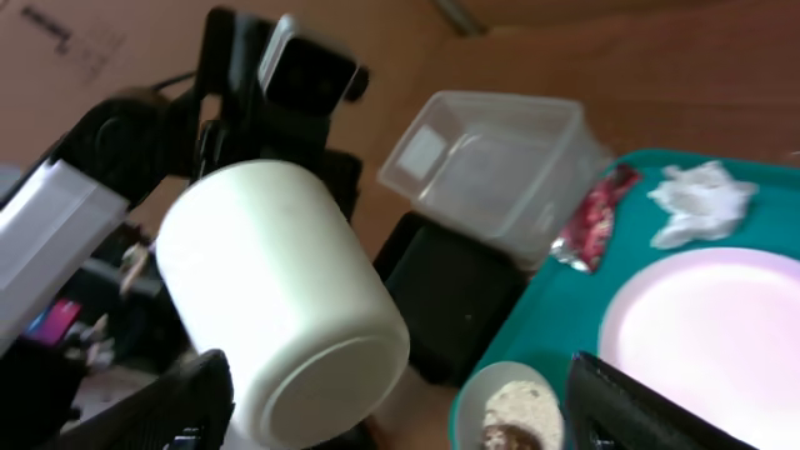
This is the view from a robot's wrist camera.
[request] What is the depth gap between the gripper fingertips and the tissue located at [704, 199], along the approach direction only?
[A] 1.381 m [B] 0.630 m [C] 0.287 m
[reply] C
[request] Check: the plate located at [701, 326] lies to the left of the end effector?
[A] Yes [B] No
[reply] B
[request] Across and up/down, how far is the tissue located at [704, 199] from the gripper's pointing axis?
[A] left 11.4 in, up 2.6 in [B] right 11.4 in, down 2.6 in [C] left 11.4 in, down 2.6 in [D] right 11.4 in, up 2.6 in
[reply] B
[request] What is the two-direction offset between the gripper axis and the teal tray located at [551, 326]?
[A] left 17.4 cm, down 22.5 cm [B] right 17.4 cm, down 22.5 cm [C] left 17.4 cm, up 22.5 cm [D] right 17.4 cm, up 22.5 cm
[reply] B
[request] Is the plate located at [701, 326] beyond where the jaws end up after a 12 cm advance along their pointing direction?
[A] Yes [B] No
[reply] A
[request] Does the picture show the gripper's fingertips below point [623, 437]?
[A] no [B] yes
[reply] A
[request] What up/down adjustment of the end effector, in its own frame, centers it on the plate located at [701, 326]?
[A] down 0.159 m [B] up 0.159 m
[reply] A
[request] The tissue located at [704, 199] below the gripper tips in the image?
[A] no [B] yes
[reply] A
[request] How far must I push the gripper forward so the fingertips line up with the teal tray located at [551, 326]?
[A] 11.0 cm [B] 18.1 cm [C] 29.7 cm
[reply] C
